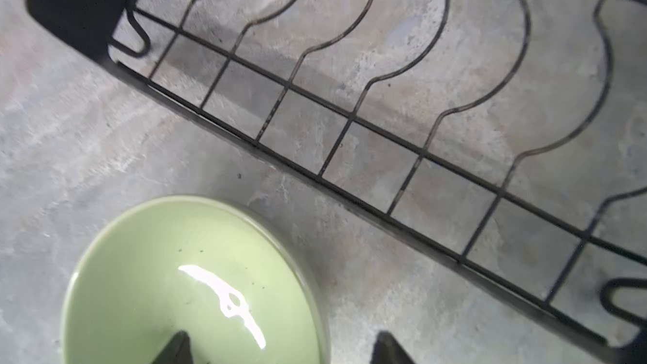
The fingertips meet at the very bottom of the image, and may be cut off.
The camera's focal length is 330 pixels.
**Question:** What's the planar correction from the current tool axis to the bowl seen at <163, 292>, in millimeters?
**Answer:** 64 millimetres left, then 41 millimetres down.

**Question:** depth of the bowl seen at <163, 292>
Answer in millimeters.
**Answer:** 166 millimetres.

